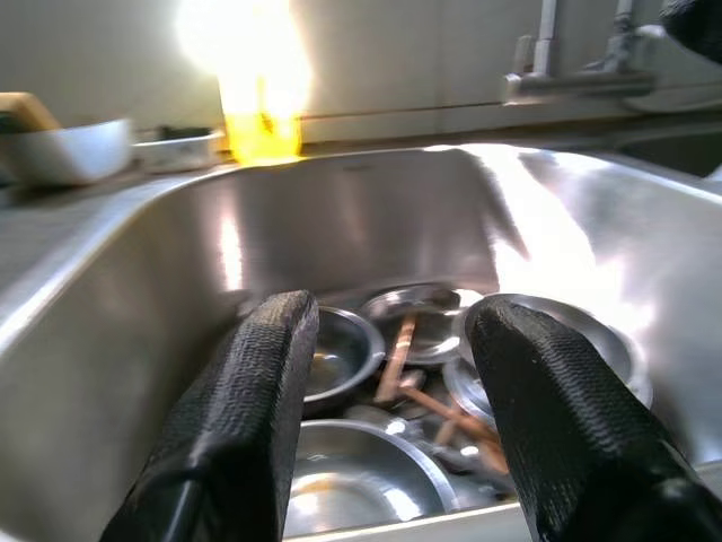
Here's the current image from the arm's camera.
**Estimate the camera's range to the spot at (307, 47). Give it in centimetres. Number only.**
53.4

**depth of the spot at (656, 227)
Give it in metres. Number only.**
0.392

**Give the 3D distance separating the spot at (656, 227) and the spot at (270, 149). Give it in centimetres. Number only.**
38.9

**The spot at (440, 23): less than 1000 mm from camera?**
yes

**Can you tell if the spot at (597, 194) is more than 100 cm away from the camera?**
no

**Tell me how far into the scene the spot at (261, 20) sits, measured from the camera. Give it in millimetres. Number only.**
495

